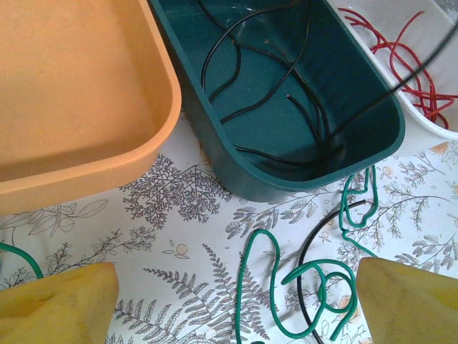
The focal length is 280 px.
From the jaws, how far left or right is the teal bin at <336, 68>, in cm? 9.8 cm to the right
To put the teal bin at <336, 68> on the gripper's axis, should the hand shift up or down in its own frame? up
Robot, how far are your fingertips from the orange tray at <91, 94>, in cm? 19.8 cm
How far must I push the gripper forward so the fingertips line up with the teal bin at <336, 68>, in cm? 21.3 cm
